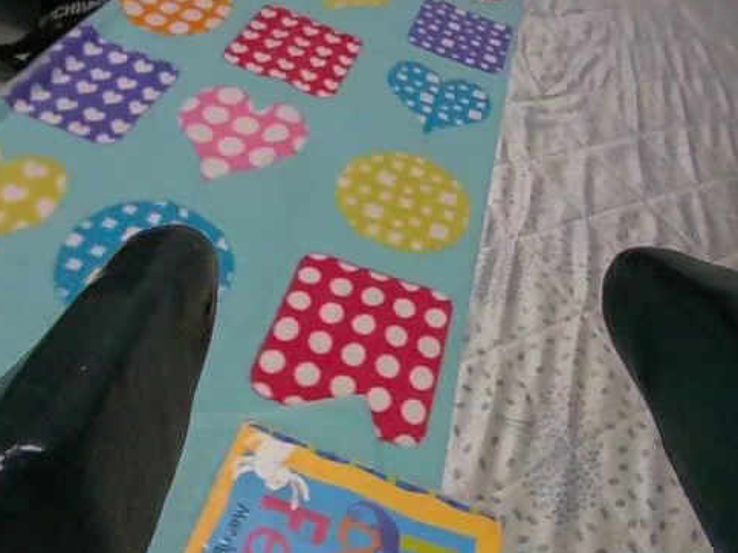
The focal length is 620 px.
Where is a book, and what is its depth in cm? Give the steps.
Location: (341, 541)
Edge pixels: (203, 510), (471, 510)
Apparent span = 471 − 203 = 268 px
True span ≈ 17.1 cm
Distance from the camera = focal length × true span ÷ apparent span = 620 × 17.1 ÷ 268 = 39.6 cm
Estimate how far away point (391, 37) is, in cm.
78.5
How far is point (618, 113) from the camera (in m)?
0.804
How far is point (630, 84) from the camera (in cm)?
86.0
